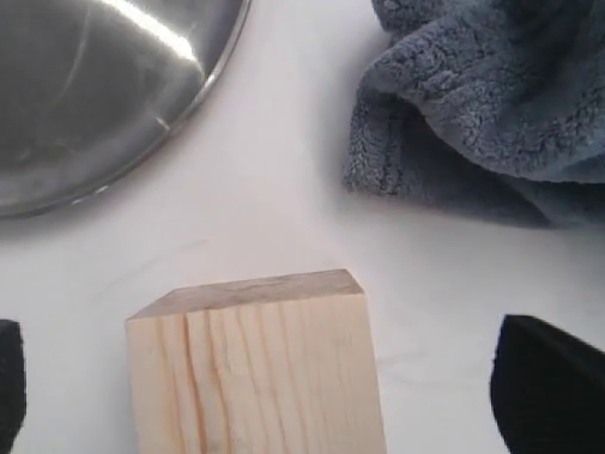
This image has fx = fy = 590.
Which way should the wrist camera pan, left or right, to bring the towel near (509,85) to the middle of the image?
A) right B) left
A

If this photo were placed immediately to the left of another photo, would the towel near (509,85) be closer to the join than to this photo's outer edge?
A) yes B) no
A

